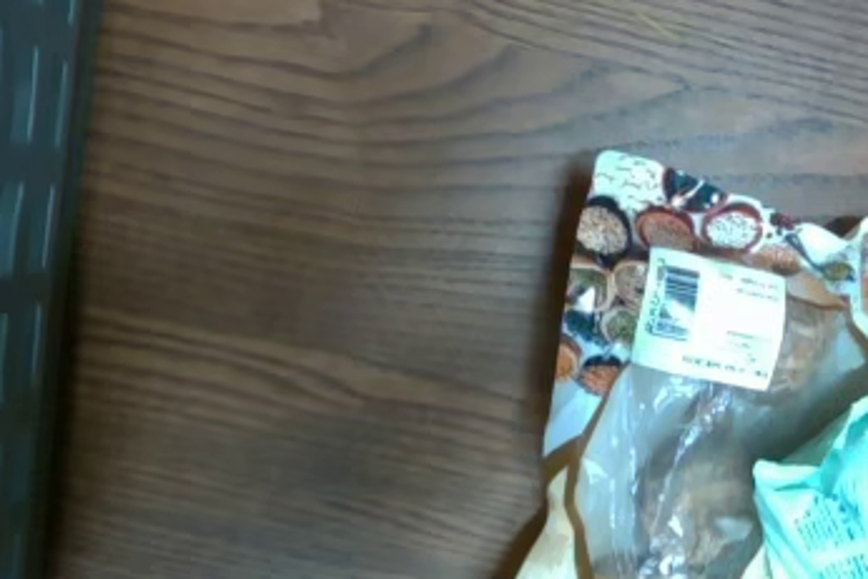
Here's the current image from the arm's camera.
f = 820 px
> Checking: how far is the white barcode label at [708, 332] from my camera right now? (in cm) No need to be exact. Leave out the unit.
27
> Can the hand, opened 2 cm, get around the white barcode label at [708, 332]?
no
